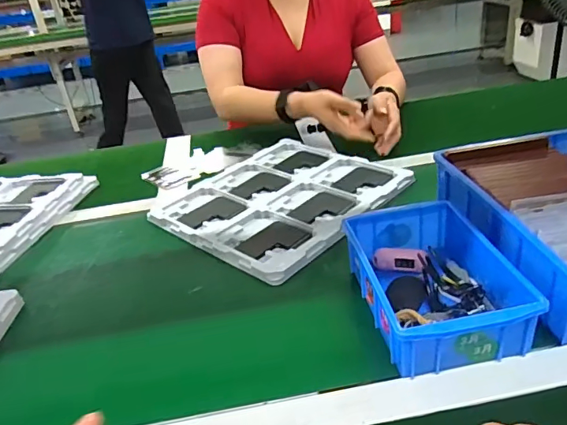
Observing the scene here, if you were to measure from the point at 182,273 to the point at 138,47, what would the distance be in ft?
6.78

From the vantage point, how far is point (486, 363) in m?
0.43

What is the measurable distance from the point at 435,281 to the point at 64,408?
1.273 ft

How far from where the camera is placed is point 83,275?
61.9 centimetres

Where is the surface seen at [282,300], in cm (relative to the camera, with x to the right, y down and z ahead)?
(-0.1, 10.0, 55.1)

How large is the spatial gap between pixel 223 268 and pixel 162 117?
217.0cm

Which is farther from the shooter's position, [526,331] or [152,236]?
[152,236]

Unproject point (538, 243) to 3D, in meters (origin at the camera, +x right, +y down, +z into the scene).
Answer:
(0.234, 0.028, 0.440)

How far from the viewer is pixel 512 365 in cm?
42.6

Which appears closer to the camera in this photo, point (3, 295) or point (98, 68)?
point (3, 295)

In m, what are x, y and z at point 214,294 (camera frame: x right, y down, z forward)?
(-0.082, 0.097, 0.568)

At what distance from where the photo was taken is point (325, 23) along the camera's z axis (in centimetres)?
100.1

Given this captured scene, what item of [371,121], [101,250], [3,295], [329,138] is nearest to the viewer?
[3,295]

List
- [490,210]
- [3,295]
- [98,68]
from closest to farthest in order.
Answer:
[490,210] < [3,295] < [98,68]

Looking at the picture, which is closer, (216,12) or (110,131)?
(216,12)

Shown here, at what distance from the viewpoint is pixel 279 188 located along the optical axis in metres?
0.75

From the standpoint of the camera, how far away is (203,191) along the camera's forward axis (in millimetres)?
772

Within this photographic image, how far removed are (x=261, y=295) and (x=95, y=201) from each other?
399 millimetres

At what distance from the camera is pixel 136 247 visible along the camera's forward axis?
65.7 cm

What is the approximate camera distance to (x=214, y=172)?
0.84 metres

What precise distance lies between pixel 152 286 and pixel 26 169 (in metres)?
0.52

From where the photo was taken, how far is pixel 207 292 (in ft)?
1.88

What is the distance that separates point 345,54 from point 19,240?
0.73m
